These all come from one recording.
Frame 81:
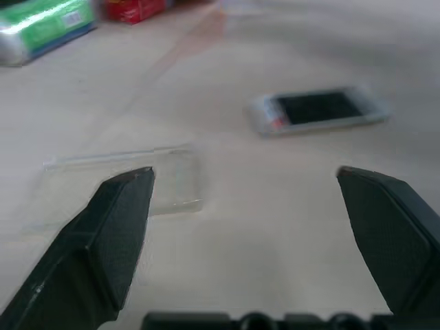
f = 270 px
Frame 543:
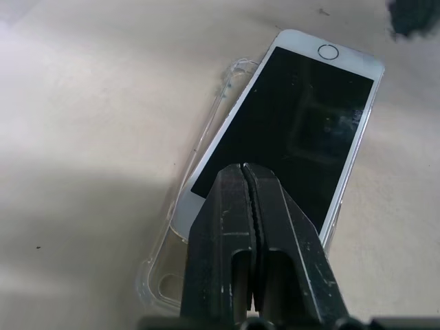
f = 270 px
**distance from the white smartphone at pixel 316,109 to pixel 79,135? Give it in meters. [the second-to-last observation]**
0.214 m

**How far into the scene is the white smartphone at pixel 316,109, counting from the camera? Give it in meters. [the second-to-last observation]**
0.255 m

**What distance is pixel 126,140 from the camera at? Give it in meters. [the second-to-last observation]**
0.226 m

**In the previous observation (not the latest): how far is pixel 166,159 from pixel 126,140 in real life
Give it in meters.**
0.044 m

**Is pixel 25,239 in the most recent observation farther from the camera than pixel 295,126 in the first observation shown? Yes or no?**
No

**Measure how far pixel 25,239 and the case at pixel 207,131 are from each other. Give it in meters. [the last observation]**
0.078 m

